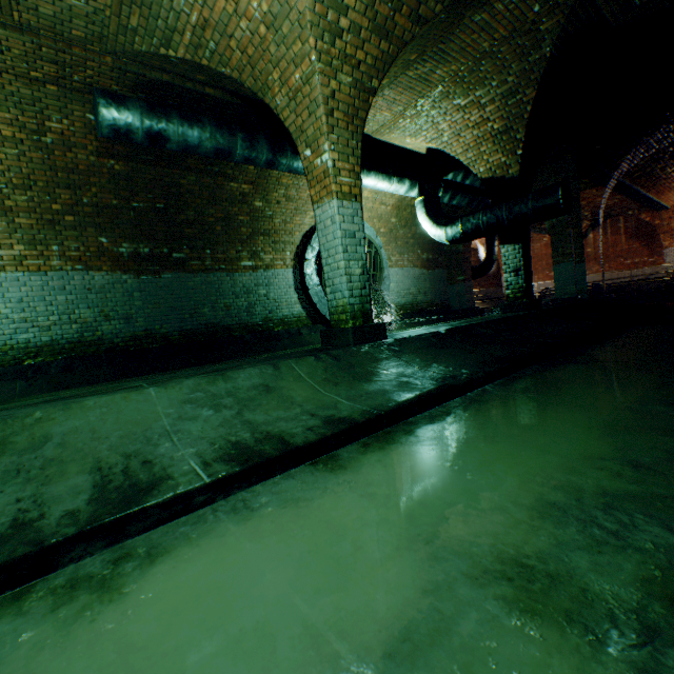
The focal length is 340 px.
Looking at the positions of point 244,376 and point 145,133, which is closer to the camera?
point 244,376

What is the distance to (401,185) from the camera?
28.1ft

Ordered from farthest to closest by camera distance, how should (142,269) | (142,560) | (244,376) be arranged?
(142,269) → (244,376) → (142,560)

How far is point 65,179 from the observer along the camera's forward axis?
20.1ft

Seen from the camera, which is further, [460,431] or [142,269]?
[142,269]

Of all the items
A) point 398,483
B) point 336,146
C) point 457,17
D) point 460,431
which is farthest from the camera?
point 457,17

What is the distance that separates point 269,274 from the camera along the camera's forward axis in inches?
356

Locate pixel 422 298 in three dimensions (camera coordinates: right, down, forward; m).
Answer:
(3.33, -1.49, 13.06)

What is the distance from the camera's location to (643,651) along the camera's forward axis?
2.55ft

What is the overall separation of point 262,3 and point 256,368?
3.83 meters

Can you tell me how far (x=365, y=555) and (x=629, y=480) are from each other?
1.19 m

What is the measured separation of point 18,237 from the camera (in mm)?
5984

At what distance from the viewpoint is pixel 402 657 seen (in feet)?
2.72

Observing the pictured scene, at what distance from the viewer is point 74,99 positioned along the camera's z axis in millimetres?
5328

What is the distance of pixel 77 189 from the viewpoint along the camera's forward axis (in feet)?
20.6

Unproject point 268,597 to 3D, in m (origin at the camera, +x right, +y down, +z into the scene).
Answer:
(-0.22, 0.82, 1.06)

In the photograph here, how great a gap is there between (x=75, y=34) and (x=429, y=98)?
5.62 metres

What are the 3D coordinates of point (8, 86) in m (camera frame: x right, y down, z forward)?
(-4.77, -3.64, 4.90)

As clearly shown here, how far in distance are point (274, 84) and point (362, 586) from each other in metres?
5.06

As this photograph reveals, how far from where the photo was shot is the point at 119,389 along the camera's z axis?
112 inches

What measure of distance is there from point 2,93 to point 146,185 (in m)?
2.25

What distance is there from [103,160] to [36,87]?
4.31 feet
